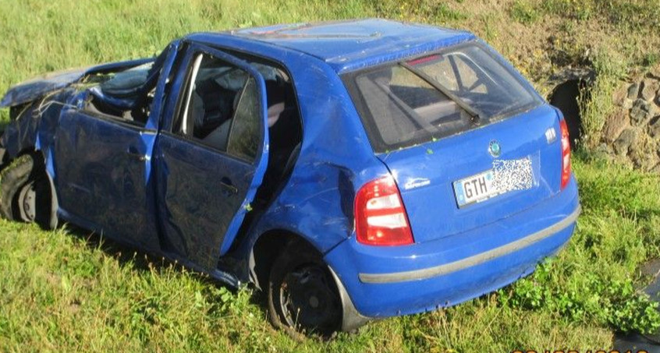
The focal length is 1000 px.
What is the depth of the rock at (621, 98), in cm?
948.4
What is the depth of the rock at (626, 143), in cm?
909.4
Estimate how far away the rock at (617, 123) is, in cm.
925.8
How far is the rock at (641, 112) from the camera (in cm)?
932.0
